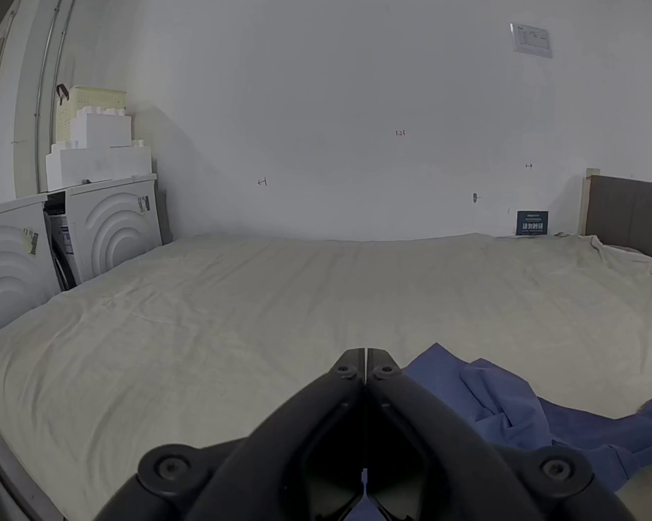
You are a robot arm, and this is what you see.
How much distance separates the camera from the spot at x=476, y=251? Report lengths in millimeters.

Somewhere near 913mm.

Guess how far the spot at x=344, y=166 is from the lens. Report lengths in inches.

46.4in.

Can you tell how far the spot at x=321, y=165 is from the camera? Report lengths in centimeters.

Roughly 119.8cm.

